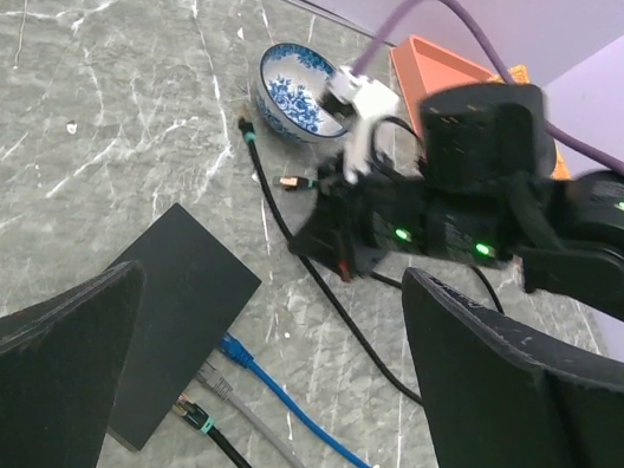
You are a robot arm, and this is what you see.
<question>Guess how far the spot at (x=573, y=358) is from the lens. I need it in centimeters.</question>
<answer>Around 8.0 centimeters</answer>
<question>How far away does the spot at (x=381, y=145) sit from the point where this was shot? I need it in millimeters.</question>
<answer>Around 613 millimeters</answer>
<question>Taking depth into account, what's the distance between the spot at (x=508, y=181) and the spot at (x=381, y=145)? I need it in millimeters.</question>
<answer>Around 347 millimeters</answer>
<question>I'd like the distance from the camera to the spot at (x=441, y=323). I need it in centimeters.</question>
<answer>Around 11.3 centimeters</answer>
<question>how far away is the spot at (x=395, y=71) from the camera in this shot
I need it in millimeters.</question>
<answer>Around 707 millimeters</answer>
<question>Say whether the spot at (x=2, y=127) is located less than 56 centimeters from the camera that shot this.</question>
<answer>Yes</answer>
